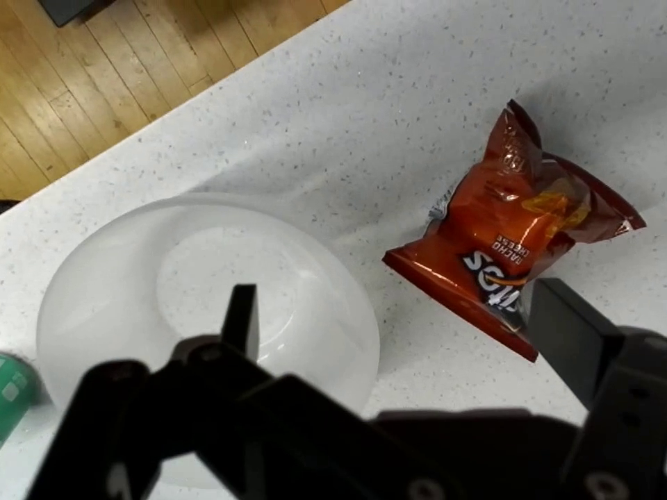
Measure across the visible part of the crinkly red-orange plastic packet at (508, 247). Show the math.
Real size ≈ 12.1 cm
Edges: (455, 313), (576, 165)
Apparent size = √((576 - 455)² + (313 - 165)²) = 191 px
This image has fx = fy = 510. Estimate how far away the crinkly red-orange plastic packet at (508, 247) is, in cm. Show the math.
Distance from the camera = focal length × real size / apparent size = 510 × 12.1 / 191 = 32.3 cm
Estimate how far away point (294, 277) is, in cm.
38.1
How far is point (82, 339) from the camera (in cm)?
32.6
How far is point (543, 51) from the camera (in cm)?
32.6
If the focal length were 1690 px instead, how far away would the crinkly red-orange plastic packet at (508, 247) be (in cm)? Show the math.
Distance from the camera = focal length × real size / apparent size = 1690 × 12.1 / 191 = 107.1 cm
